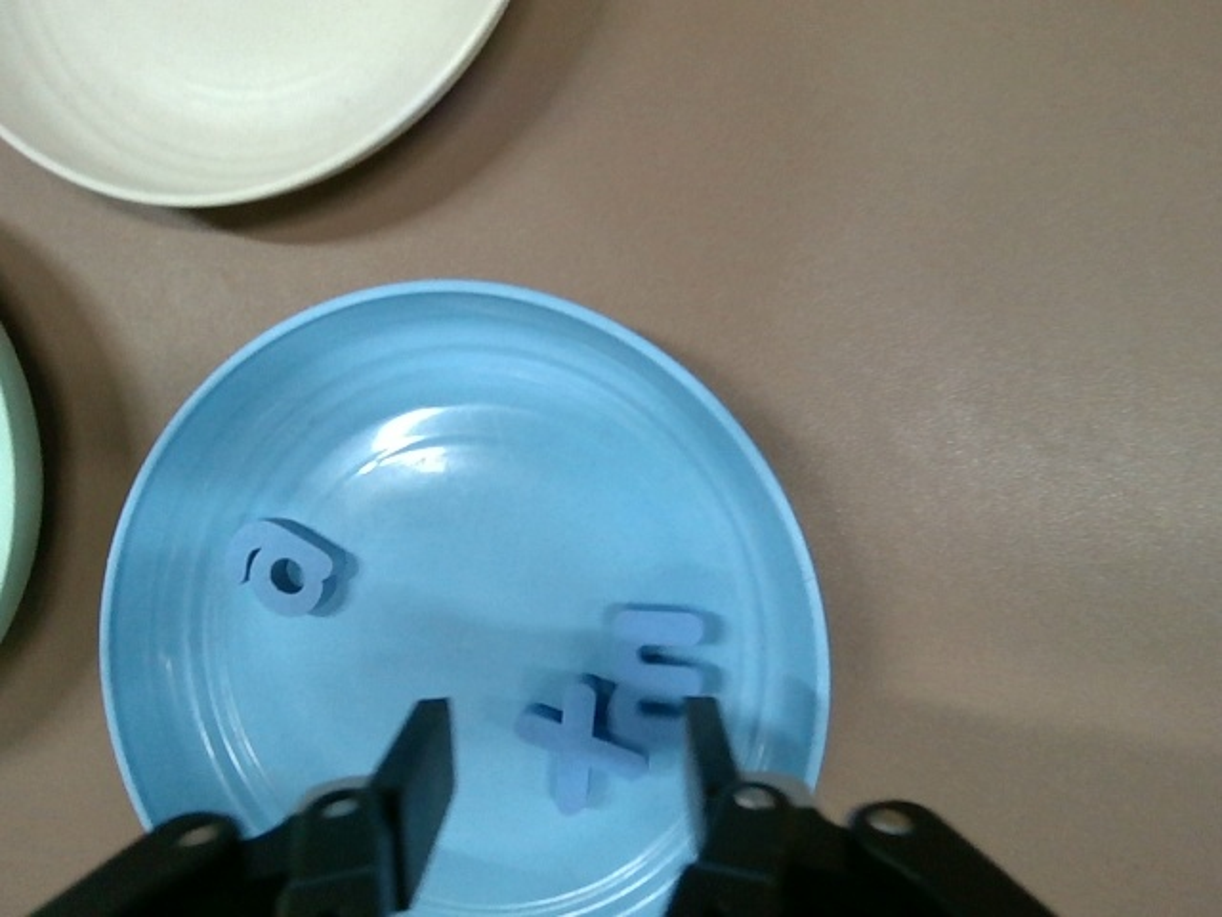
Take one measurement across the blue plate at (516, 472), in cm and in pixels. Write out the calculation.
True size ≈ 19.5 cm
Opposite edges: (104, 597), (818, 597)
Size in pixels = 818 - 104 = 714 px
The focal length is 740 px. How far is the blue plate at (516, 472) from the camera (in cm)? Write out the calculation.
Distance from the camera = focal length · true size / size in pixels = 740 · 19.5 / 714 = 20.2 cm
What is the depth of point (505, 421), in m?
0.209
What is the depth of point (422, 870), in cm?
13.2
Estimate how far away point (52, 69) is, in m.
0.225
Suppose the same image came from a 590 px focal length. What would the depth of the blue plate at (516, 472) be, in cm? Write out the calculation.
Distance from the camera = focal length · true size / size in pixels = 590 · 19.5 / 714 = 16.1 cm
